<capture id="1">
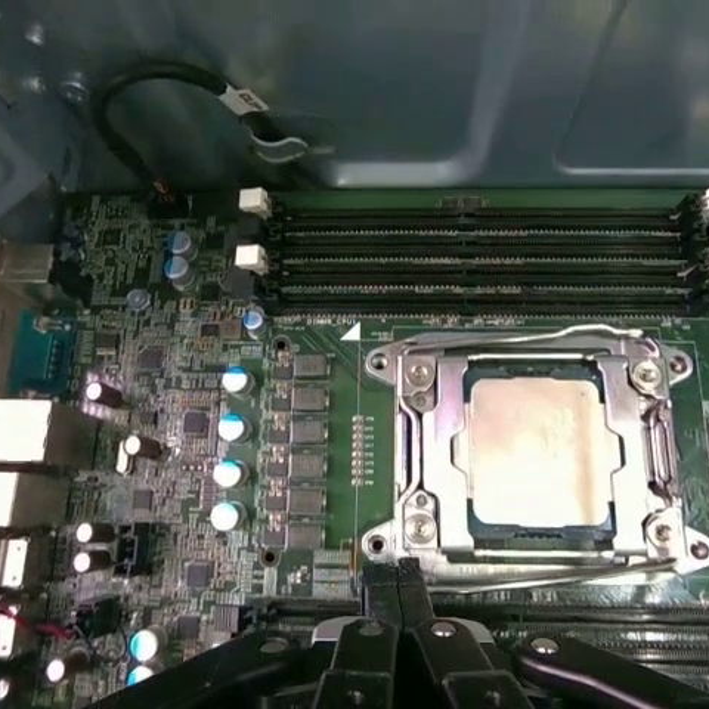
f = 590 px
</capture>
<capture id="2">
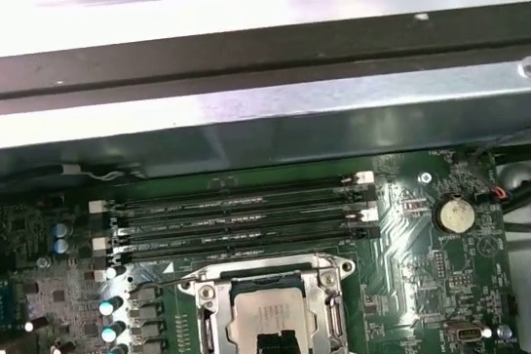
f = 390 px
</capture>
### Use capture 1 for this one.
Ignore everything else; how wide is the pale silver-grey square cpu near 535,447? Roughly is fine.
4 centimetres

